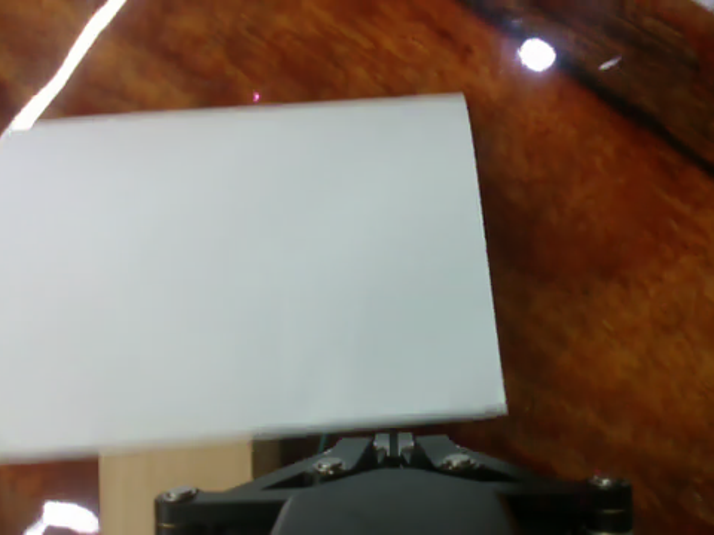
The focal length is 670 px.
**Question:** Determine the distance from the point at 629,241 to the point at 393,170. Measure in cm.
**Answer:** 11.8 centimeters

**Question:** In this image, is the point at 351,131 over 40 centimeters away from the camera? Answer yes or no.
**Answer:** no

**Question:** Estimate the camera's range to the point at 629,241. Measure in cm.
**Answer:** 30.8 centimeters

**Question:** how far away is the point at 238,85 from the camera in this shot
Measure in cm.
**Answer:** 32.4 centimeters

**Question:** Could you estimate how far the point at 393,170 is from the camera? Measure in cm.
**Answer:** 28.8 centimeters

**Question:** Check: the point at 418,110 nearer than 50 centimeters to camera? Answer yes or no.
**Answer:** yes

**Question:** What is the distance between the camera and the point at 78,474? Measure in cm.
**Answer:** 32.7 centimeters

